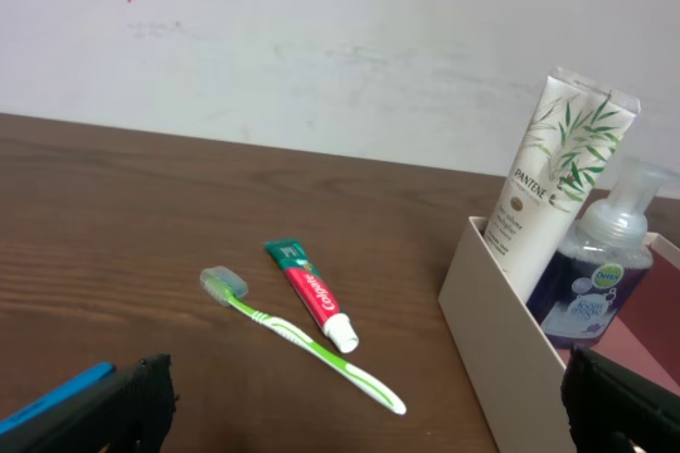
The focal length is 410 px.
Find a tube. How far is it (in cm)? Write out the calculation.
Location: (586, 113)
Edges: (496, 258), (599, 84)
Size in pixels = √((599 - 496)² + (258 - 84)²) = 202 px
Real size ≈ 12.6 cm
Distance = focal length · real size / size in pixels = 410 · 12.6 / 202 = 25.6 cm
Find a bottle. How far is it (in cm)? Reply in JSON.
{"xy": [602, 259], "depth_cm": 29.7}
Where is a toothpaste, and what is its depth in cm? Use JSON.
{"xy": [286, 251], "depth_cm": 37.7}
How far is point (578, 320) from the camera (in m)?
0.326
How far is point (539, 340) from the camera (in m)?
0.223
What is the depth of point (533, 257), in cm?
27.4
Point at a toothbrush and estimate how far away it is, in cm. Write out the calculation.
Location: (224, 285)
Edges: (203, 270), (393, 412)
Size in pixels = √((393 - 203)² + (412 - 270)²) = 237 px
Real size ≈ 18.6 cm
Distance = focal length · real size / size in pixels = 410 · 18.6 / 237 = 32.2 cm
